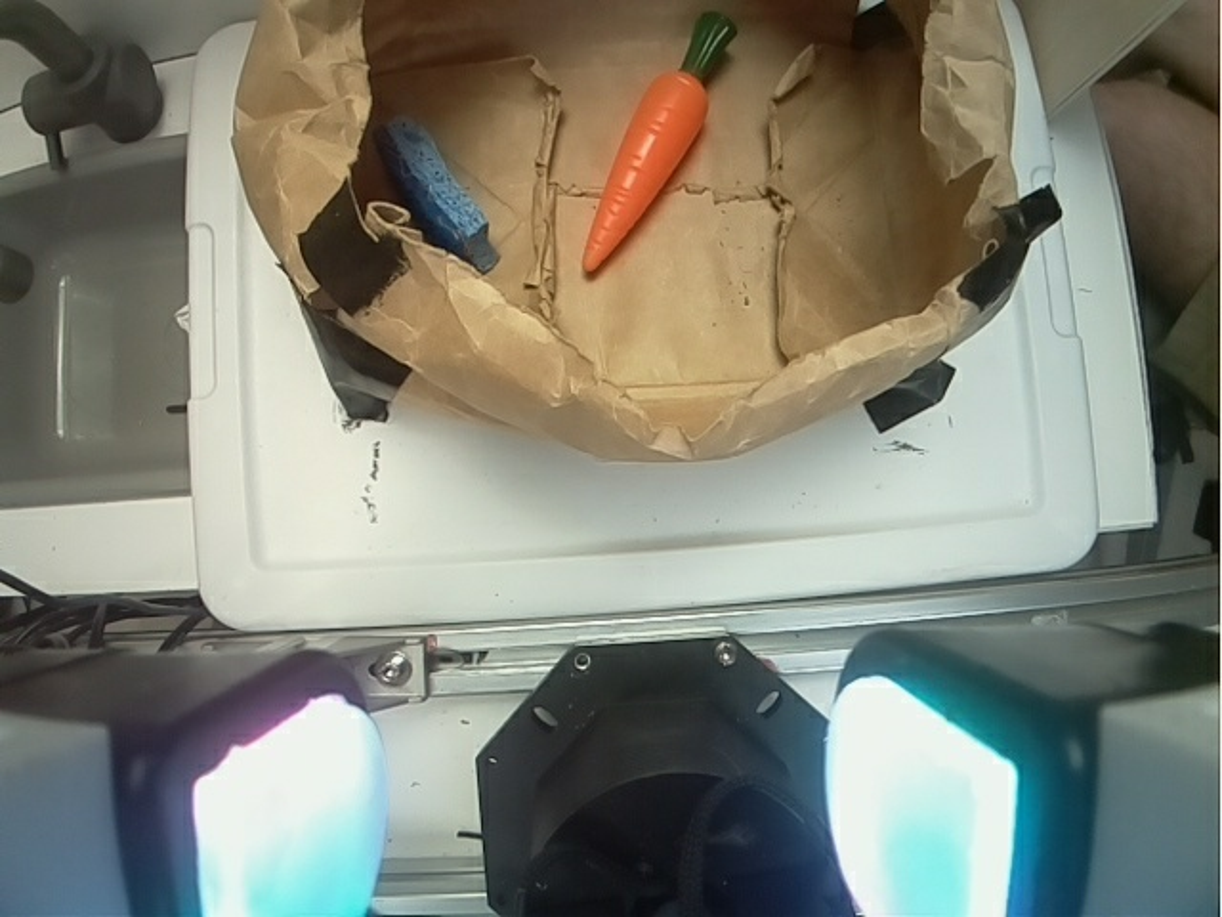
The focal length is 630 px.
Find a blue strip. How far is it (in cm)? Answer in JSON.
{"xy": [436, 182], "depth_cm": 25.6}
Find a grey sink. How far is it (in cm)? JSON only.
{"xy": [96, 344], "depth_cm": 35.8}
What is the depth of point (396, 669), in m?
0.265
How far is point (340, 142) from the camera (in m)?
0.181
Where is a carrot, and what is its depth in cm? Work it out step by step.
Pixel: (648, 151)
Edge pixels: (627, 128), (684, 160)
Apparent size = √((684 - 627)² + (160 - 128)²) = 65 px
Actual size ≈ 2.8 cm
Distance = focal length · actual size / apparent size = 630 · 2.8 / 65 = 27.1 cm
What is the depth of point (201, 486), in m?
0.279
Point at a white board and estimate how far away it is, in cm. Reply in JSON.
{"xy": [631, 518], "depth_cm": 27.1}
